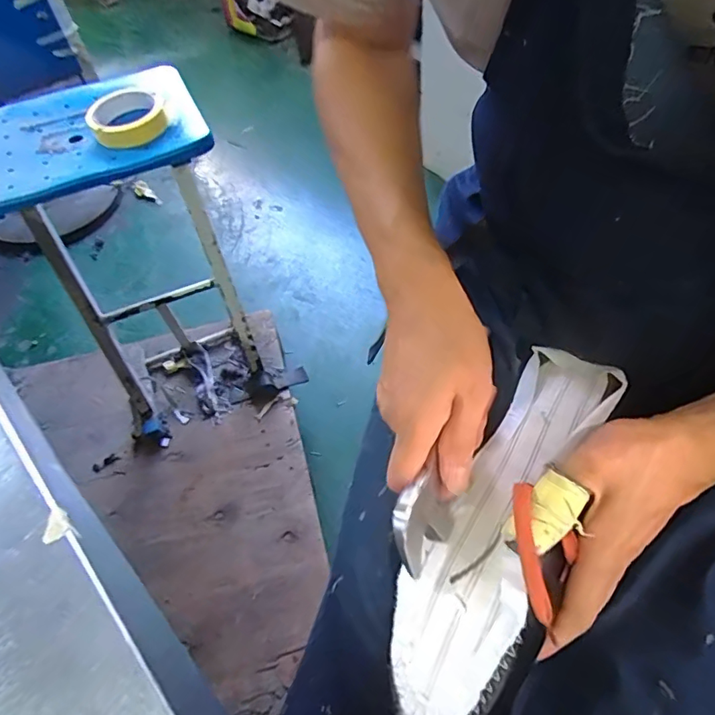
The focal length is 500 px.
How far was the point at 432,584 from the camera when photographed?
0.309m

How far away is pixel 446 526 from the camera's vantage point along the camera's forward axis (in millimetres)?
327

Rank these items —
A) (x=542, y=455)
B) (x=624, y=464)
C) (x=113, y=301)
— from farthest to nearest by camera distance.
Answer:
(x=113, y=301) > (x=542, y=455) > (x=624, y=464)

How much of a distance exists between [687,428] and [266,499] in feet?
2.291

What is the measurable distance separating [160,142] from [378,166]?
0.382m

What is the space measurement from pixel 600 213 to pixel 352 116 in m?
0.200

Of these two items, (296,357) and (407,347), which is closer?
(407,347)

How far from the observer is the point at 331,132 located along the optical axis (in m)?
0.392

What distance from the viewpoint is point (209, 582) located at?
2.561 feet

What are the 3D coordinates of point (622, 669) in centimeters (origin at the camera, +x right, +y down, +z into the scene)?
(17.0, 20.0, 31.7)

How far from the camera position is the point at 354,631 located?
33.5 centimetres

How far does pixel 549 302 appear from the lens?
0.390 m

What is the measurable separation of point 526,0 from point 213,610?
0.816 metres

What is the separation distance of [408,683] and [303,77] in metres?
2.349

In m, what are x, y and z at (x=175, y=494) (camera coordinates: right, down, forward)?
(-0.323, 0.242, 0.877)

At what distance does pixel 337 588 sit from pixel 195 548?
1.793ft

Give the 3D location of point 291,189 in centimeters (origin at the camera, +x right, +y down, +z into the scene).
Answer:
(-21.5, -54.6, 161.4)

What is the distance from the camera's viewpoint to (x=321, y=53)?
396 millimetres

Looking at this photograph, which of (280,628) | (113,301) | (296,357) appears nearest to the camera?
(280,628)

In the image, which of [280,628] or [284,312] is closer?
[280,628]

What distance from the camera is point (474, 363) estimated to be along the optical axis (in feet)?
1.040

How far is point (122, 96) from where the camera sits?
2.076 ft

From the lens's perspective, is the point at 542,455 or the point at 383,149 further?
the point at 383,149
